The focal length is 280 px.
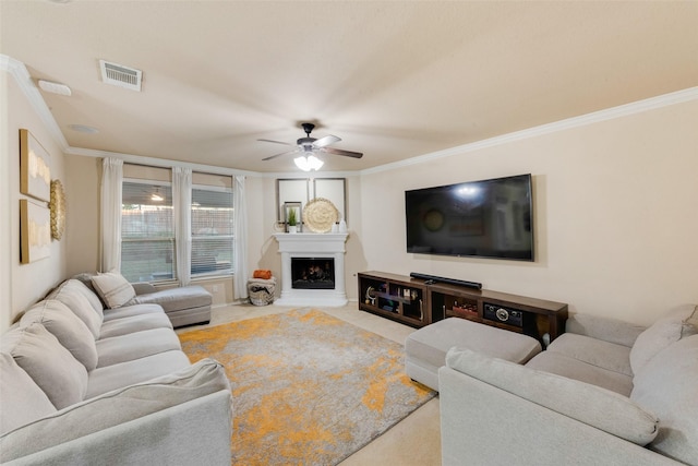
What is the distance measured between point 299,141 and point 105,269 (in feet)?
11.1

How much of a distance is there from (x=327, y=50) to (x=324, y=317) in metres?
3.59

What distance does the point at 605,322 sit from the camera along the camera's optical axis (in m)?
2.53

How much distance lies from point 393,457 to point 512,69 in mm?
2696

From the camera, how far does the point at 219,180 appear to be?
506 cm

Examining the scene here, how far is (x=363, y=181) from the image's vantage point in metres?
5.32

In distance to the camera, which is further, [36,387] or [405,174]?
[405,174]

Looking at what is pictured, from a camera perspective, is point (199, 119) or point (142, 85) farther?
point (199, 119)

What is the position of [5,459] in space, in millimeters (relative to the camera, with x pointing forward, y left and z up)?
(790, 959, -635)

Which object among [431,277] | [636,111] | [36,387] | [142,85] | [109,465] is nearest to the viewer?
[109,465]

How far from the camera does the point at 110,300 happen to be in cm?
326

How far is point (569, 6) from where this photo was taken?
142 centimetres

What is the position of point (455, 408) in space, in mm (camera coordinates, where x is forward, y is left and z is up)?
(1382, -520, -859)

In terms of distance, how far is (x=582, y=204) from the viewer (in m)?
2.89

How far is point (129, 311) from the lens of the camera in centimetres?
316

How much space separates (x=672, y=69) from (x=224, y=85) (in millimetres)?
3251

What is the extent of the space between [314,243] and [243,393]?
10.2 ft

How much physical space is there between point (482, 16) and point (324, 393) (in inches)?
110

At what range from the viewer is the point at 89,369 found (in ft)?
6.22

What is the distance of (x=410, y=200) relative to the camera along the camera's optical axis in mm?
4328

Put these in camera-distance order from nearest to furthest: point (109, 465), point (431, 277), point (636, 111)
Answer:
point (109, 465), point (636, 111), point (431, 277)

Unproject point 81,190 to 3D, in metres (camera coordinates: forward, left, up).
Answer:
(3.88, 3.68, 0.58)

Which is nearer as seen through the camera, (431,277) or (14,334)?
(14,334)
